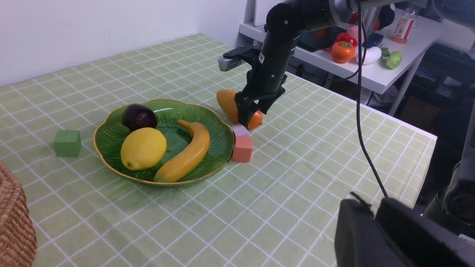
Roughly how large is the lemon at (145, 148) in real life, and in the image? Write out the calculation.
Physical size: about 7.6 cm
Edge pixels: (120, 154), (166, 143)
Apparent size = sqrt((166 - 120)^2 + (154 - 143)^2) = 47 px
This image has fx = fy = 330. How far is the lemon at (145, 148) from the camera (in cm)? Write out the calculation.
Depth = focal length * physical size / apparent size = 330 * 7.6 / 47 = 53.4 cm
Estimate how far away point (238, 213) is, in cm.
56.6
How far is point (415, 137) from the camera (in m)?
0.849
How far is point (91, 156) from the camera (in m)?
0.604
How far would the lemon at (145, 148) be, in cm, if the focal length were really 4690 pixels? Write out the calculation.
Depth = focal length * physical size / apparent size = 4690 * 7.6 / 47 = 758.4 cm
